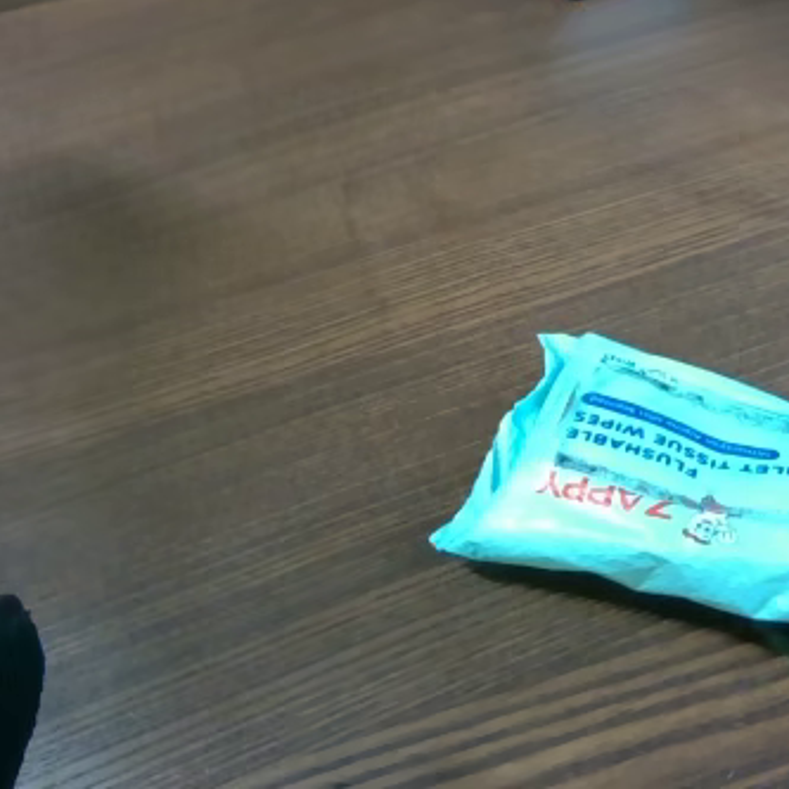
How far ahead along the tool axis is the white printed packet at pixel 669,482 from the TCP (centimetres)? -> It's 8.1 centimetres.
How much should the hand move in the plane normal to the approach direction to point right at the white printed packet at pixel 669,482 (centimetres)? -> Shift 5.5 centimetres to the right and 3.3 centimetres down.
